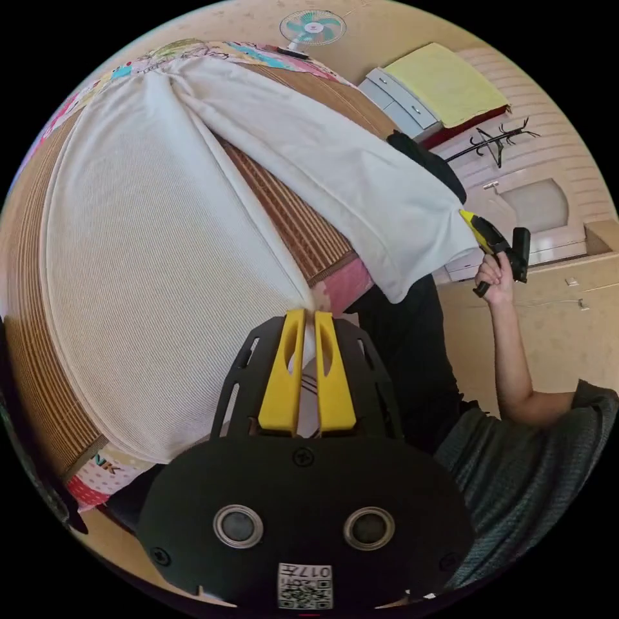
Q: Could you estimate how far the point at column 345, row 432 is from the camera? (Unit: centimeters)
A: 6.1 cm
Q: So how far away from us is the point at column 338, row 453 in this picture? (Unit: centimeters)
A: 4.7 cm
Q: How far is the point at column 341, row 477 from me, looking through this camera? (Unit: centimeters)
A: 4.1 cm
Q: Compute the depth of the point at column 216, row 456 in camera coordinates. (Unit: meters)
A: 0.043 m
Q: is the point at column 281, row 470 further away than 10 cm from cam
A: no
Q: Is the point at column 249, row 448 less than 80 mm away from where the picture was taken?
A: yes
